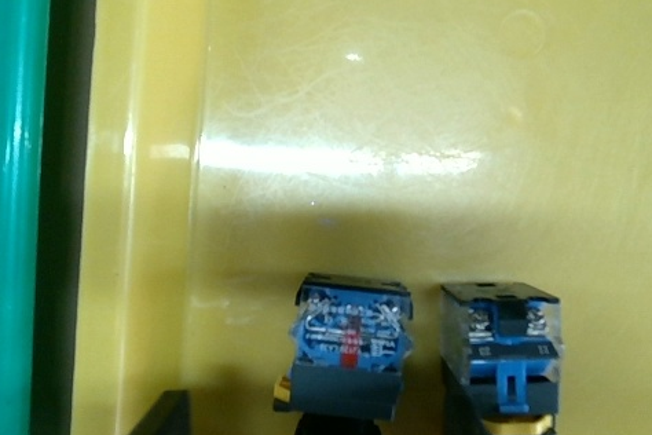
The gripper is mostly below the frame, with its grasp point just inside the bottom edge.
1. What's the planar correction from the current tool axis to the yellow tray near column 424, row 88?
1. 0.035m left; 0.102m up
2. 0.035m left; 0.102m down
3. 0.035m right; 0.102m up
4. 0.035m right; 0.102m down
3.
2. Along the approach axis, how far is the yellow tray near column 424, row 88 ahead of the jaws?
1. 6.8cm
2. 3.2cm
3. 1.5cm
2.
